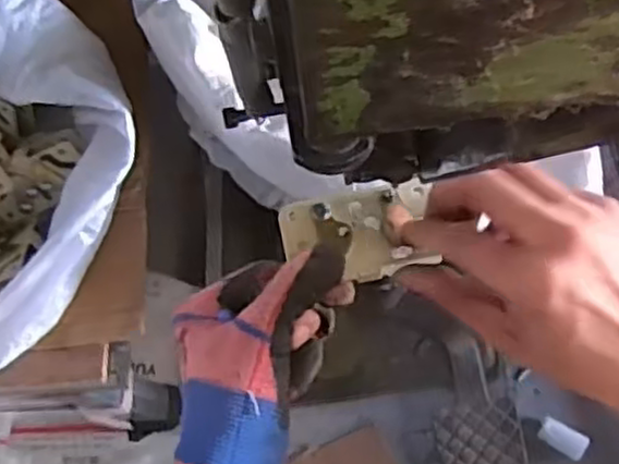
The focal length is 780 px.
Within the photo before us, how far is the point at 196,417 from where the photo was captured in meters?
0.36

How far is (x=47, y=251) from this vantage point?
0.48 m

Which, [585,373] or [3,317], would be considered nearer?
[585,373]

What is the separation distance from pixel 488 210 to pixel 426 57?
171 mm

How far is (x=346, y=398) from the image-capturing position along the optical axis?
4.510ft

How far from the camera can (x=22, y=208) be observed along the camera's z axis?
0.56 m

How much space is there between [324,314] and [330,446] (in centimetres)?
102.9

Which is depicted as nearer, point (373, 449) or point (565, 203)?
point (565, 203)

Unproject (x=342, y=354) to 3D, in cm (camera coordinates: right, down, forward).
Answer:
(5.9, 21.7, 137.4)

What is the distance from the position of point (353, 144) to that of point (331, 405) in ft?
3.88

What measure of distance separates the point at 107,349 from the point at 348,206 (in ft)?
0.88

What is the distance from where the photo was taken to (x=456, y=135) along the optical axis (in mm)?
309

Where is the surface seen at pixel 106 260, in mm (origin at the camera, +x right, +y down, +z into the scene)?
(-149, 21, 573)

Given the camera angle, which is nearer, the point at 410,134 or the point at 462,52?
the point at 462,52

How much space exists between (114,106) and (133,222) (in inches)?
4.94

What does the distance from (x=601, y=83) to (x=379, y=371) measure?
1.21 metres

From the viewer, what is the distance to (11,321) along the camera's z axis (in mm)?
486

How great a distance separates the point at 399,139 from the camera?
0.32 m

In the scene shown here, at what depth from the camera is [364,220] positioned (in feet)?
1.29

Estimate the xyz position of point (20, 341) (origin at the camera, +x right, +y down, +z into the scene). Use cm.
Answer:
(-18.6, 7.1, 50.5)

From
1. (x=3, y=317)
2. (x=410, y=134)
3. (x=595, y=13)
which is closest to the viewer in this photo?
(x=595, y=13)

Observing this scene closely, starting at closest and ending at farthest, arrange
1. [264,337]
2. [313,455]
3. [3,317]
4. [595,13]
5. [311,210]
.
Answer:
[595,13]
[264,337]
[311,210]
[3,317]
[313,455]

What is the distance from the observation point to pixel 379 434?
1.37m
